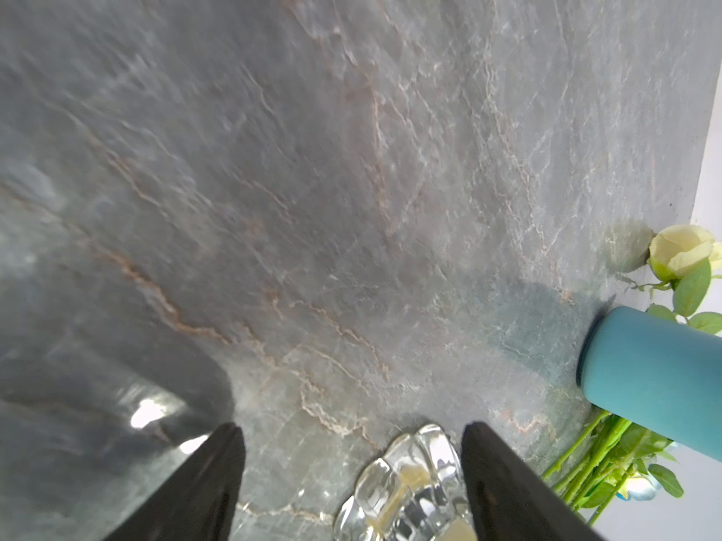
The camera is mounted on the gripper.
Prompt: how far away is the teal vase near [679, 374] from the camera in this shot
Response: approx. 26.1 cm

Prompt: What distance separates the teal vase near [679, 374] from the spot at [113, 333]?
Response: approx. 37.9 cm

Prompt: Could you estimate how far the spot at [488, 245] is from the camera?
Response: approx. 16.7 cm

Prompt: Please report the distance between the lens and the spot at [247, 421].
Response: approx. 10.4 cm

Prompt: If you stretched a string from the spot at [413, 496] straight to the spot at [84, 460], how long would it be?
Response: approx. 15.8 cm

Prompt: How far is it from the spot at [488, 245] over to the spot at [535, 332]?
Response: approx. 10.6 cm

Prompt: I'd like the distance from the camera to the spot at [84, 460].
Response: approx. 7.8 cm

